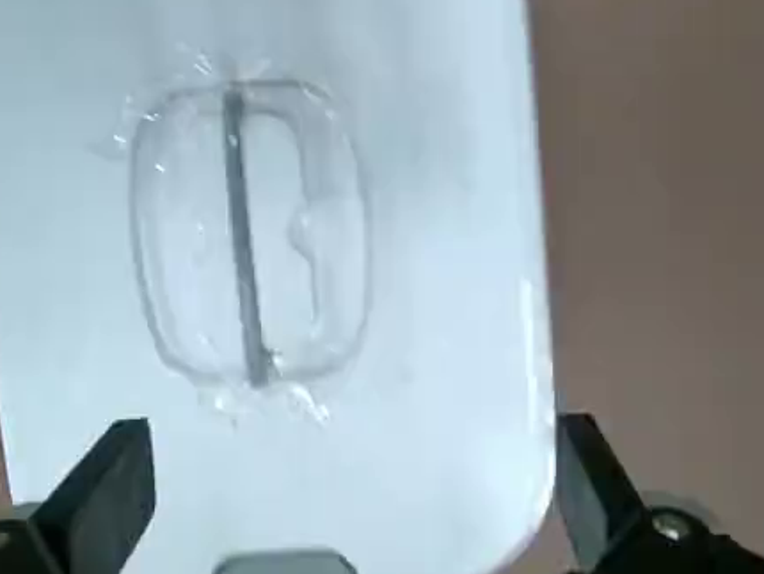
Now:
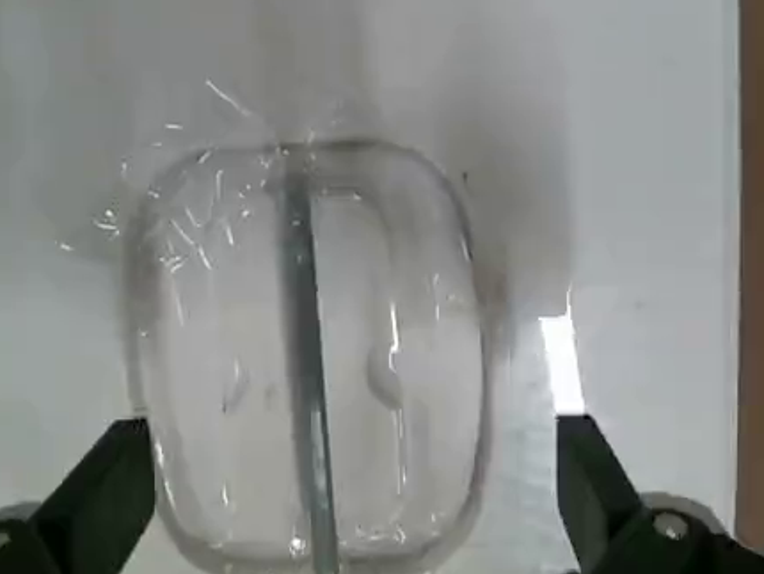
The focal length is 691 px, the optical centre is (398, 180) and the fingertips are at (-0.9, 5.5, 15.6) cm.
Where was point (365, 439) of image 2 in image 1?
[289, 280]
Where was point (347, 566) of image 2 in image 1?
[278, 375]
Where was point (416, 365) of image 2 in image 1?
[321, 232]
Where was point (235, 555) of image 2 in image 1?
[201, 370]
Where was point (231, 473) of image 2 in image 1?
[200, 309]
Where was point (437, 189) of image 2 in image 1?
[330, 112]
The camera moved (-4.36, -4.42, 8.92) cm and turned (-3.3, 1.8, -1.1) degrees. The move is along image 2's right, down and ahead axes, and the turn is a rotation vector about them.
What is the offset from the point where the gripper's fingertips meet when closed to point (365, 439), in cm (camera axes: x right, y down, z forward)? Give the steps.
Same point in image 1: (289, 280)
Lens distortion: small
Corrected for the turn = (289, 280) rotated by (3.3, -1.8, 1.1) degrees = (266, 238)
Disparity in y = 238 − 439 = -201 px
Pixels from centre = 238 − 180 = 58 px
Depth = (focal length × move down − pixels from centre × move ahead) ÷ disparity = (691 × (-4.42) − 58 × 8.92) ÷ (-201) = (-3054.22 − 517.36) ÷ (-201) = -3571.58 ÷ (-201) = 17.8 cm
Right of the camera = (x − centre x) × depth ÷ focal length = (365 − 398) × 17.8 ÷ 691 = -0.9 cm
Down from the camera = (y − centre y) × depth ÷ focal length = (439 − 180) × 17.8 ÷ 691 = 6.7 cm
Offset = (right, down, depth) − fingertips = (-0.9, 6.7, 17.8) − (-0.9, 5.5, 15.6) = (0.0, 1.2, 2.2) cm
Would the fingertips close on that exact spot? no
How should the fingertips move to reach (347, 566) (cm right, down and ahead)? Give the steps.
Same point in image 1: (278, 375)
Lens distortion: small
Corrected for the turn = (278, 375) rotated by (3.3, -1.8, 1.1) degrees = (254, 331)
Disparity in y = 331 − 566 = -235 px
Pixels from centre = 331 − 180 = 151 px
Depth = (focal length × move down − pixels from centre × move ahead) ÷ disparity = (691 × (-4.42) − 151 × 8.92) ÷ (-235) = (-3054.22 − 1346.92) ÷ (-235) = -4401.14 ÷ (-235) = 18.7 cm
Right of the camera = (x − centre x) × depth ÷ focal length = (347 − 398) × 18.7 ÷ 691 = -1.4 cm
Down from the camera = (y − centre y) × depth ÷ focal length = (566 − 180) × 18.7 ÷ 691 = 10.4 cm
Offset = (right, down, depth) − fingertips = (-1.4, 10.4, 18.7) − (-0.9, 5.5, 15.6) = (-0.5, 4.9, 3.1) cm
Would the fingertips close on that exact spot? no
